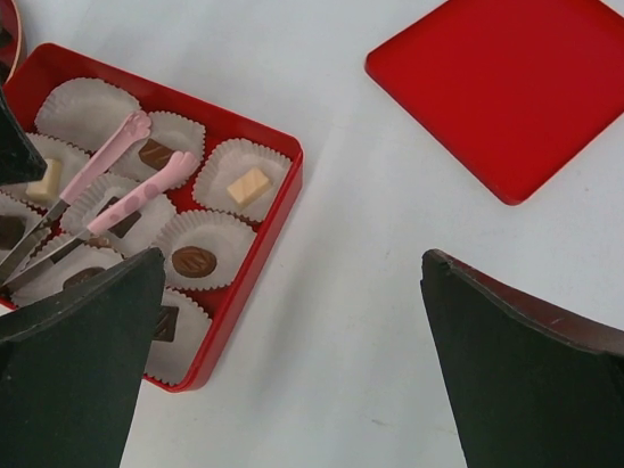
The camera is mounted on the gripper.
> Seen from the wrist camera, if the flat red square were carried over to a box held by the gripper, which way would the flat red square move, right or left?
left
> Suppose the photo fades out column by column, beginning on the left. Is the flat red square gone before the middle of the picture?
no
